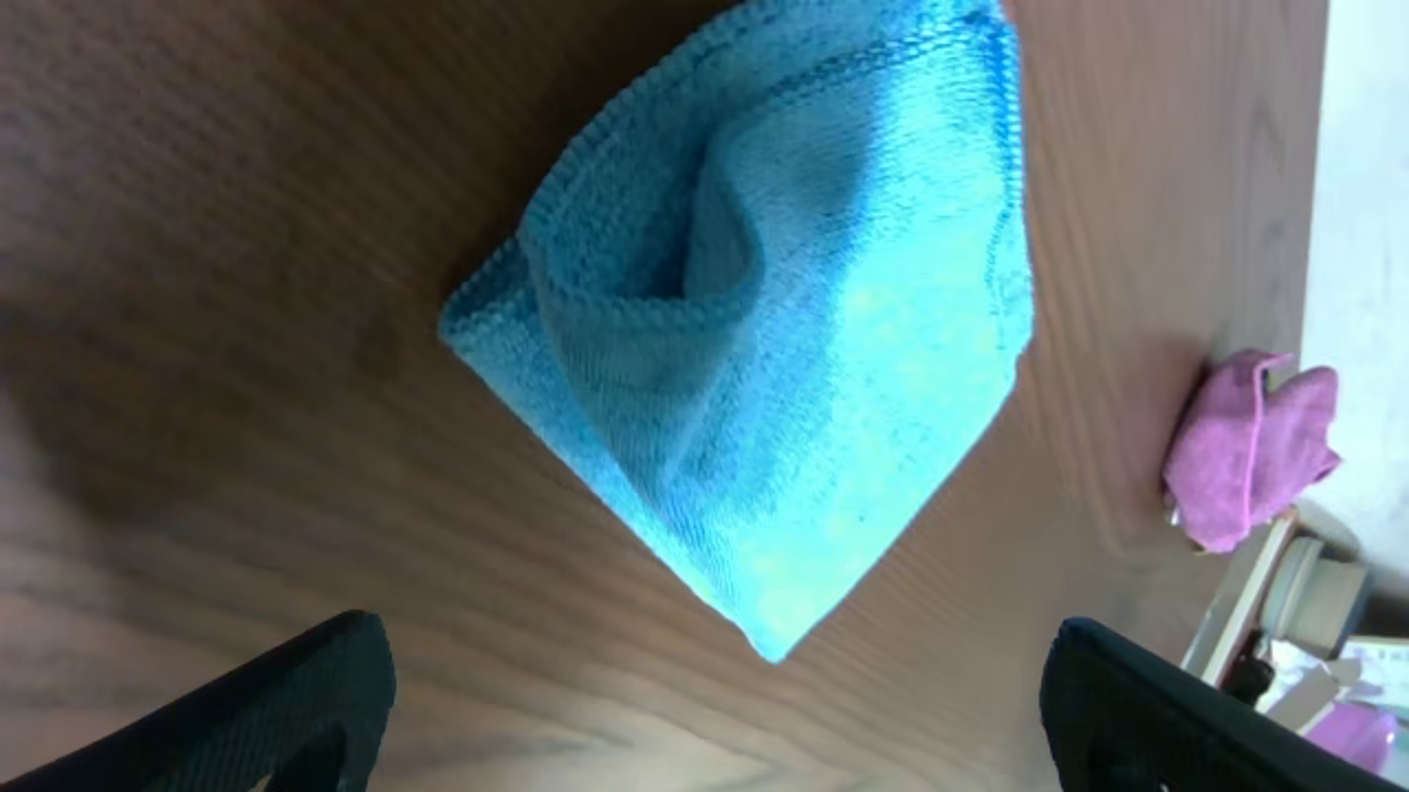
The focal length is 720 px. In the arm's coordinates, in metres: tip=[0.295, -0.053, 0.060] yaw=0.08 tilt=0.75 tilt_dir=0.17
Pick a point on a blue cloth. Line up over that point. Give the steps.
Blue cloth: at (740, 320)
Going straight down, the gripper lands at: (458, 458)
Error right in the picture ≈ 0.031 m
Error up in the picture ≈ 0.035 m
Picture right, in the arm's axes = (cos(yaw), sin(yaw)) = (cos(0.08), sin(0.08)) = (0.997, 0.080)
Picture up, in the arm's axes = (-sin(yaw), cos(yaw)) = (-0.080, 0.997)
Move = error right × picture right + error up × picture up = 0.031 × (0.997, 0.080) + 0.035 × (-0.080, 0.997) = (0.028, 0.037) m
Target = tip + move = (0.295, -0.053) + (0.028, 0.037) = (0.323, -0.016) m
Length of the move = √(0.028² + 0.037²) = 0.046 m
Already lined up (within 0.02 m)? 0.046 ≥ 0.02, so no
